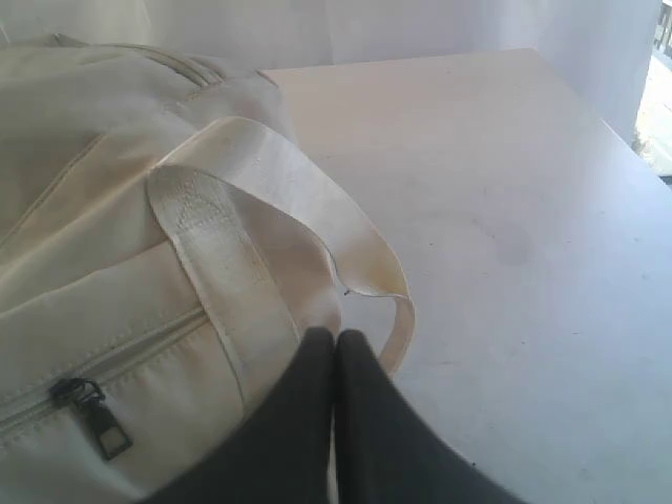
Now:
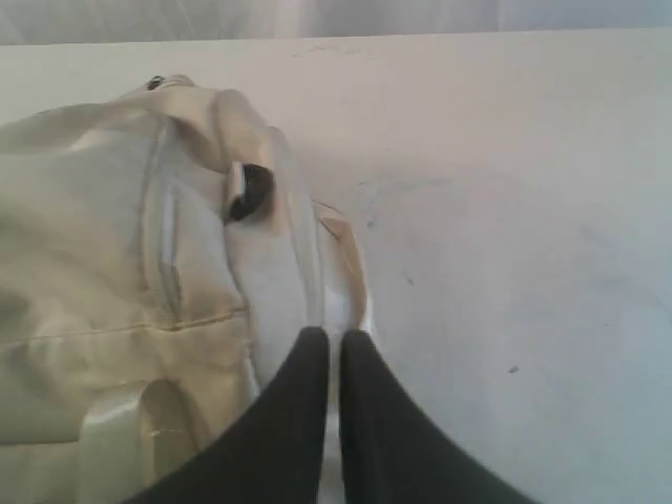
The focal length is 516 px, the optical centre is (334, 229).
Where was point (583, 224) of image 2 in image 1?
[397, 182]
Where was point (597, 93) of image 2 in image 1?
[403, 100]
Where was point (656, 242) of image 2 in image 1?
[459, 185]
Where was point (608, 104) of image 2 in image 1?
[411, 105]
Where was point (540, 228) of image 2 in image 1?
[360, 189]
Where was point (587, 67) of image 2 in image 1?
[393, 85]
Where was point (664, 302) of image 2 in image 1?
[469, 224]
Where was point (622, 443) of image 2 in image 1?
[444, 333]
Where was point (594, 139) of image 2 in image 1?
[402, 127]
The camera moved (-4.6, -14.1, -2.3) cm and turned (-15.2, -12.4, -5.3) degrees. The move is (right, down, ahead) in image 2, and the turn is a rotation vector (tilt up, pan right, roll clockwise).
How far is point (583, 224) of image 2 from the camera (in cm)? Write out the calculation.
Match in image 1: (397, 182)
Lens distortion: small
With the camera's turn undone = (397, 182) rotated by (15.2, 12.4, 5.3) degrees = (535, 42)
Disparity in y = 42 - 224 = -182 px
Pixels from centre = 42 - 229 = -187 px
Depth = (focal length · move down - pixels from centre · move ahead) / disparity = (516 · (-14.1) - (-187) · (-2.3)) / (-182) = (-7275.6 - 430.1) / (-182) = -7705.7 / (-182) = 42.3 cm
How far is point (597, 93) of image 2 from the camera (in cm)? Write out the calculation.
Match in image 1: (403, 100)
Lens distortion: small
With the camera's turn undone = (403, 100) rotated by (15.2, 12.4, 5.3) degrees = (559, -60)
Disparity in y = -60 - 93 = -153 px
Pixels from centre = -60 - 229 = -289 px
Depth = (focal length · move down - pixels from centre · move ahead) / disparity = (516 · (-14.1) - (-289) · (-2.3)) / (-153) = (-7275.6 - 664.7) / (-153) = -7940.3 / (-153) = 51.9 cm
